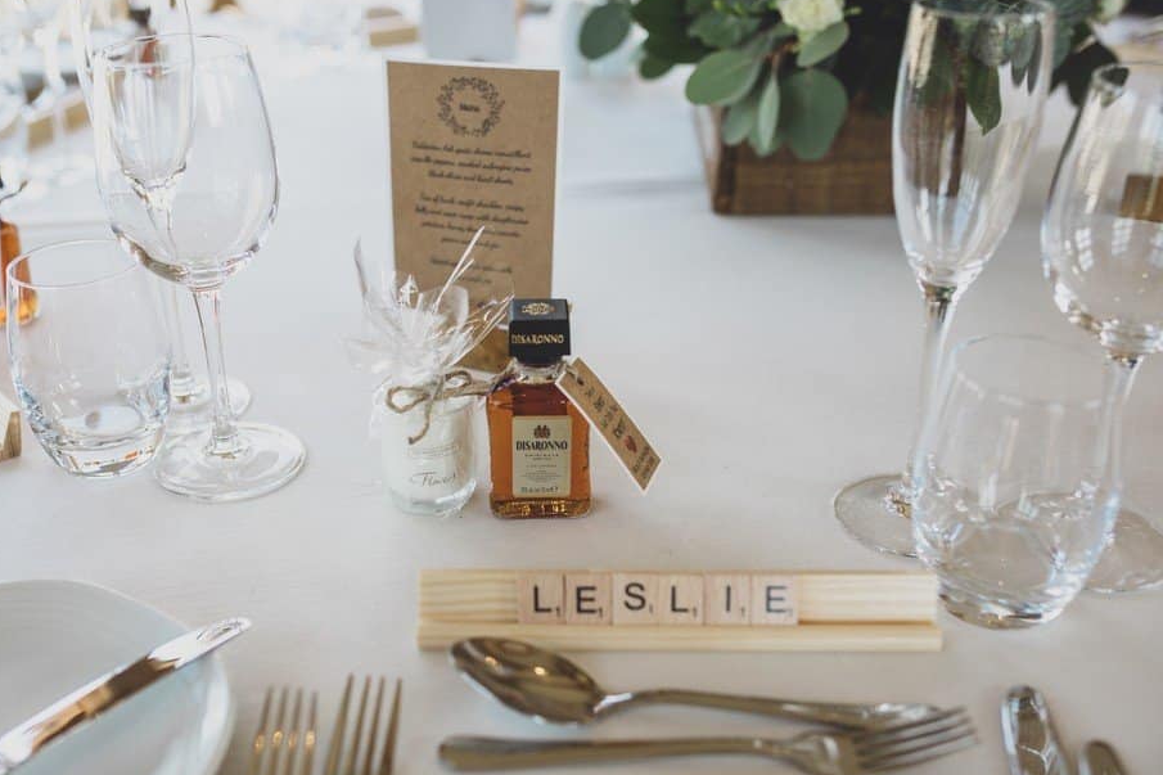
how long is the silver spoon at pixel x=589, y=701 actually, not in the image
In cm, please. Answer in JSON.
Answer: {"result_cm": 18.0}
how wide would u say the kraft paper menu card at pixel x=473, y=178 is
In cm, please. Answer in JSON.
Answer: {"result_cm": 8.0}
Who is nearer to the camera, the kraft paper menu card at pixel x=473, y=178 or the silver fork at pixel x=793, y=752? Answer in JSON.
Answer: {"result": "silver fork"}
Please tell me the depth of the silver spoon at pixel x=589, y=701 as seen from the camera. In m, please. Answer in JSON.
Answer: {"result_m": 0.677}
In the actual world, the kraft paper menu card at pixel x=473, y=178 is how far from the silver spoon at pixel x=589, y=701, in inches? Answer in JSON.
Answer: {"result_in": 12.5}
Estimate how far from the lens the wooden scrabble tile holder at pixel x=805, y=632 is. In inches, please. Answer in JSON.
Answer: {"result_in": 27.9}
